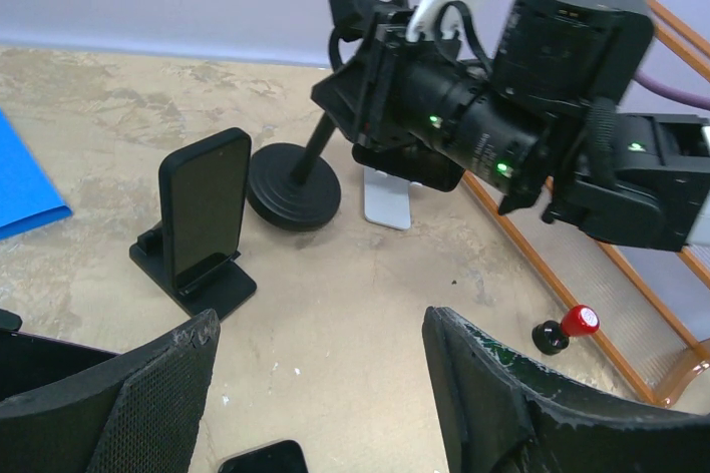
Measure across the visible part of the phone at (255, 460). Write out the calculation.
Actual span: about 6.3 cm
Edge pixels: (227, 460), (304, 460)
Apparent span = 304 - 227 = 77 px
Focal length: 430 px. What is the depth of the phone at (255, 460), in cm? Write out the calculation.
Distance from the camera = focal length * actual span / apparent span = 430 * 6.3 / 77 = 35.2 cm
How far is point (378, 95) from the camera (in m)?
0.301
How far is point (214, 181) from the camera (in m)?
0.316
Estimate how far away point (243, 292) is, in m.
0.432
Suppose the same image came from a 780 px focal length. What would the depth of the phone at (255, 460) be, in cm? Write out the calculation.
Distance from the camera = focal length * actual span / apparent span = 780 * 6.3 / 77 = 63.8 cm
